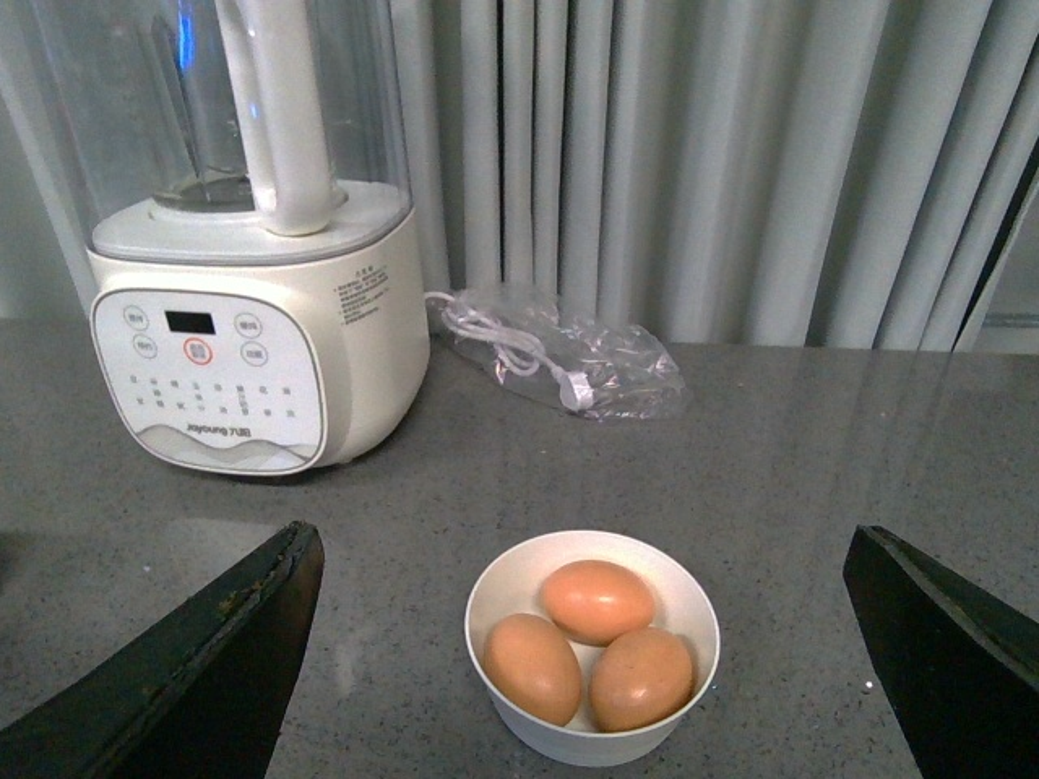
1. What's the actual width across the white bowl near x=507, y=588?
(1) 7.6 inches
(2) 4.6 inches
2
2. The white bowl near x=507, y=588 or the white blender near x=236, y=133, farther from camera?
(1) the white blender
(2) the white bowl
1
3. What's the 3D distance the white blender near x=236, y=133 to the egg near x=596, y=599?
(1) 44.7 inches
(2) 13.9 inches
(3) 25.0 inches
2
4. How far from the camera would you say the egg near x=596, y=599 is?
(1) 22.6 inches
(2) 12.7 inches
2
